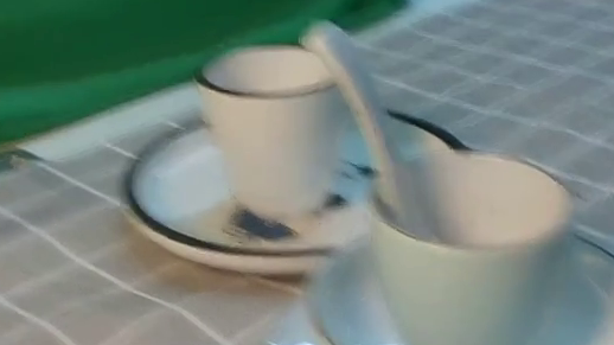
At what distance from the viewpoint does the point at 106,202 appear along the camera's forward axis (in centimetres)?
60.3

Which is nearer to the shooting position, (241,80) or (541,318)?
(541,318)

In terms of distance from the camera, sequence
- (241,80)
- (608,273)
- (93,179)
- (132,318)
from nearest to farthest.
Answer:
(608,273), (132,318), (241,80), (93,179)

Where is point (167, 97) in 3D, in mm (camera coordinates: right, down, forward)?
(-98, -52, 748)

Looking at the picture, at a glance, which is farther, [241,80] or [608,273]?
[241,80]

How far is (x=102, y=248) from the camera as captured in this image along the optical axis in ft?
1.81

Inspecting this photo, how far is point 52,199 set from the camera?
60.6 centimetres

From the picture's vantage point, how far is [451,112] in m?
0.70

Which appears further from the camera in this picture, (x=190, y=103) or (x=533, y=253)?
(x=190, y=103)

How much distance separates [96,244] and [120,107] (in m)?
0.20

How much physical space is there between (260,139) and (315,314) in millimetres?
142

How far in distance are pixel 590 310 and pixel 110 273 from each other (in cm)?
23.9

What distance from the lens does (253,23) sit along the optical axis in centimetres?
81.5

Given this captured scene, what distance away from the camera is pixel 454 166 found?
1.360 ft

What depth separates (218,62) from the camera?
55.1cm

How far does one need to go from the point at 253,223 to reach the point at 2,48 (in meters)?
0.23

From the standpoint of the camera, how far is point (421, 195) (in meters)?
0.41

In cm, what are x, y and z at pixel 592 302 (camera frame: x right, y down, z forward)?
(10.9, 5.0, 41.0)

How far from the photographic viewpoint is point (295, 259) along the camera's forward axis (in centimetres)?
49.2

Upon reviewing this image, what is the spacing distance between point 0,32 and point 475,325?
0.41 meters

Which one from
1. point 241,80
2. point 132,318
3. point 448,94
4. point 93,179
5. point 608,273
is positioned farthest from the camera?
point 448,94

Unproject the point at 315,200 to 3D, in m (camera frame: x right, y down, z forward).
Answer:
(0.005, 0.015, 0.555)

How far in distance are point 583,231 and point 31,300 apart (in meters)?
0.28
